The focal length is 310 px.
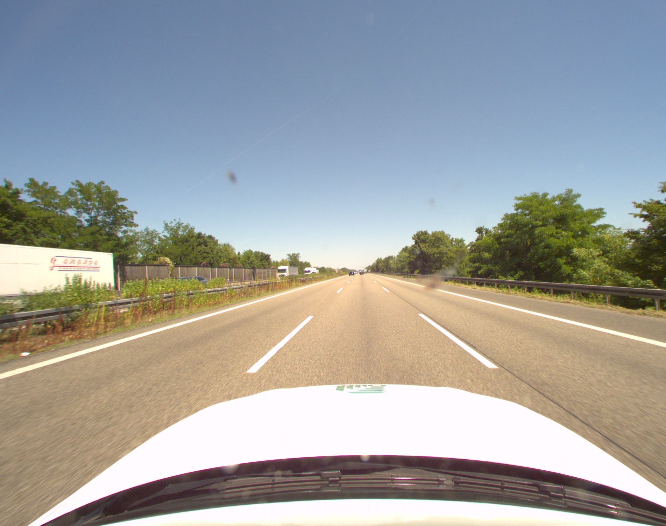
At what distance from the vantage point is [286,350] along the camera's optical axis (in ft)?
19.8

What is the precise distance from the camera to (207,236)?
6940 centimetres

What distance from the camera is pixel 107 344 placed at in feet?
24.2

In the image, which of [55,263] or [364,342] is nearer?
[364,342]

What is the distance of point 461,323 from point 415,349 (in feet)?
10.7

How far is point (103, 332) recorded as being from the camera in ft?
28.9

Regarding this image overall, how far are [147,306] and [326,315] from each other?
597 centimetres

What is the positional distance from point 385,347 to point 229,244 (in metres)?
77.5

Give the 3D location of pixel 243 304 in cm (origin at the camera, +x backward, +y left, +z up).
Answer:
(-1552, 431, -203)

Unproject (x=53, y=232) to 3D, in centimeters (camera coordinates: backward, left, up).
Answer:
(-3354, 2794, 303)

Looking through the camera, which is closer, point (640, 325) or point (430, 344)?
point (430, 344)

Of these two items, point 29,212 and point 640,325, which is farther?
point 29,212

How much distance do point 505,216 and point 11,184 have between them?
4674cm

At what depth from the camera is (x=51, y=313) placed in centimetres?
879

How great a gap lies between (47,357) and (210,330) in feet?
10.5

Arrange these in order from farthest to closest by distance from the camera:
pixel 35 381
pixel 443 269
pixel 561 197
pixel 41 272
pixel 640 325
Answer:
pixel 443 269, pixel 561 197, pixel 41 272, pixel 640 325, pixel 35 381

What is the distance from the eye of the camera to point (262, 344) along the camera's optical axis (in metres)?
6.76

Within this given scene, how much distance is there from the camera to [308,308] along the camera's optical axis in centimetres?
1312

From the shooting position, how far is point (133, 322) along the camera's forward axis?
32.6 ft

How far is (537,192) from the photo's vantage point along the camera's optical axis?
969 inches

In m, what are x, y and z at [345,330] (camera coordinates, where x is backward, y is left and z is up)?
(-7.95, -0.37, -1.73)

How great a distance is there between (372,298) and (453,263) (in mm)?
30430

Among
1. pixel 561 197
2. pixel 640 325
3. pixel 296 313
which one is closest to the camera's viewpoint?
pixel 640 325
